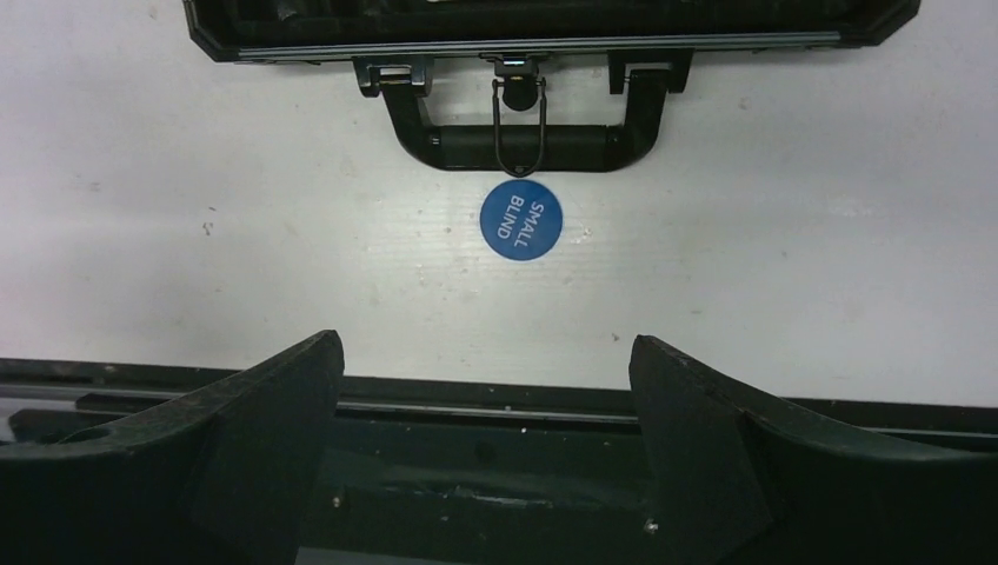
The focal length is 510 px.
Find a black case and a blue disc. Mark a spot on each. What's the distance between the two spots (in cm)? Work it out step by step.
Black case: pixel (386, 34), depth ≈ 23.9 cm
Blue disc: pixel (521, 208), depth ≈ 30.0 cm
Difference across the image ≈ 10.0 cm
Depth difference = 30.0 - 23.9 = 6.1 cm
Straight-line distance = √(difference across the image² + depth difference²) = √(10.0² + 6.1²) = 11.7 cm
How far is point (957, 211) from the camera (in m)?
0.264
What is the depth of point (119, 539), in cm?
6.1
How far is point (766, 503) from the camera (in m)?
0.075
